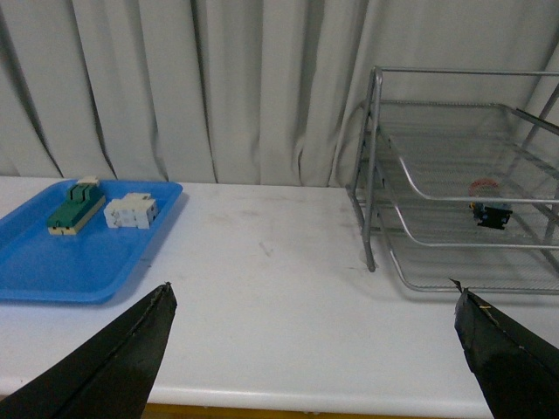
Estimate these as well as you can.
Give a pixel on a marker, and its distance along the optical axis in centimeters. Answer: not visible
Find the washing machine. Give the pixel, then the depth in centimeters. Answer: washing machine not found
lateral offset of the rack @ (374, 175) from the gripper fingers? [centimeters] Answer: 13.2cm to the right
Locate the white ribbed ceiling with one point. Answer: no white ribbed ceiling visible
